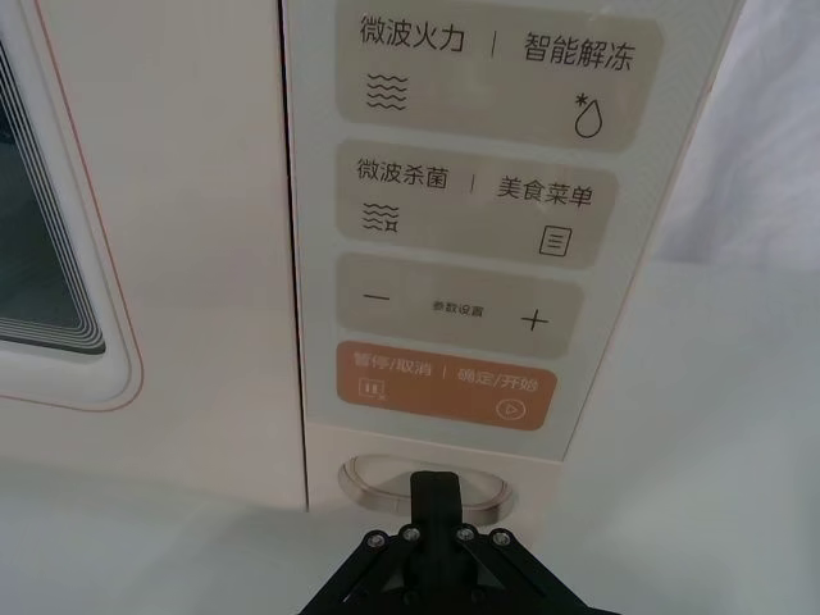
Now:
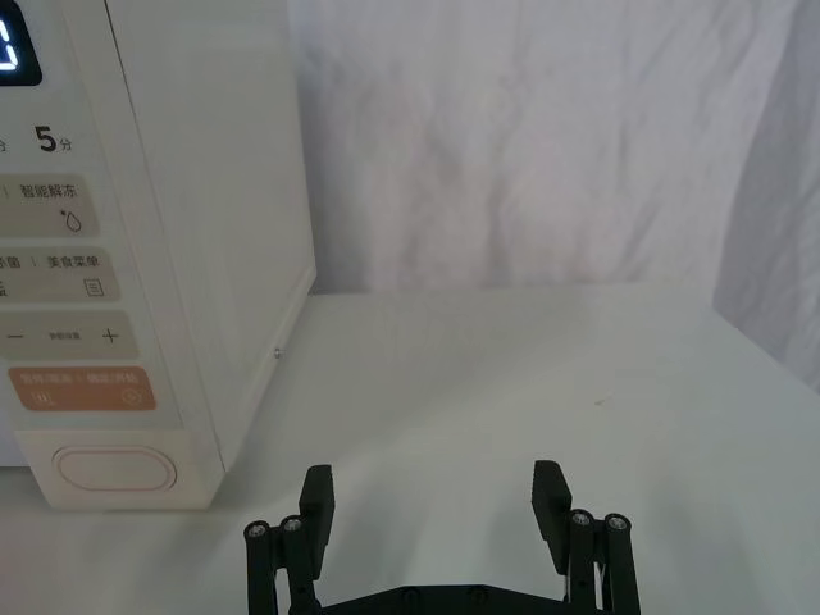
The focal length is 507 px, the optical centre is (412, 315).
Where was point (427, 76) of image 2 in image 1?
out of view
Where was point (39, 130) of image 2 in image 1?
out of view
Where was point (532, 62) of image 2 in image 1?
out of view
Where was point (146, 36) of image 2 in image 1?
out of view
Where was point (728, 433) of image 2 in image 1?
out of view
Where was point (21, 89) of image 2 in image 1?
out of view
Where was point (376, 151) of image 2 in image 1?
hidden
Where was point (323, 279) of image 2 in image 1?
hidden
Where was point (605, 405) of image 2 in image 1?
out of view
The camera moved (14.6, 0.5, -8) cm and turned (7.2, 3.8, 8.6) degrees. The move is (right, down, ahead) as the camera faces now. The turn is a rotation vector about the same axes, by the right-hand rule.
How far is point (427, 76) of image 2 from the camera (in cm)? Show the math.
Match in image 1: out of view, so can't triangulate
Estimated depth ≈ 47.4 cm
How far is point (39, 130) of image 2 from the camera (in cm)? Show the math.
Match in image 1: out of view, so can't triangulate
Estimated depth ≈ 16.7 cm
